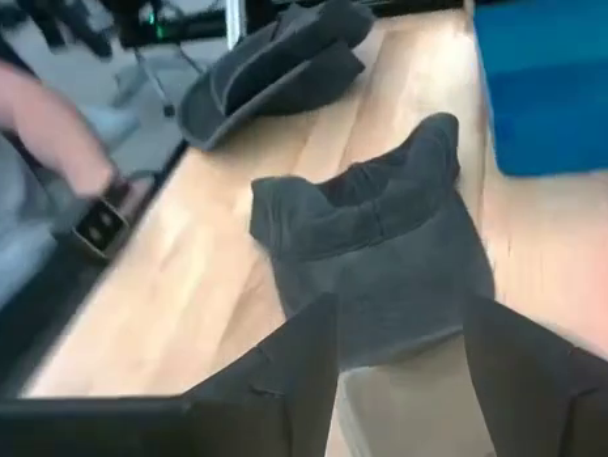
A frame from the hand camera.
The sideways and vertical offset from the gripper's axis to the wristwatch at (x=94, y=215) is 253 mm left and 59 mm down.
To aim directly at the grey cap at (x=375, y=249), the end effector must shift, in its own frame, down.
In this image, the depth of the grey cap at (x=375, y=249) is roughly 289 mm.
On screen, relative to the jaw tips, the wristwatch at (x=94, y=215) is higher.
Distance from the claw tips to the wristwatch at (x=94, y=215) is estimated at 371 mm.
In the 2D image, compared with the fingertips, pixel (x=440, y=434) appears lower.
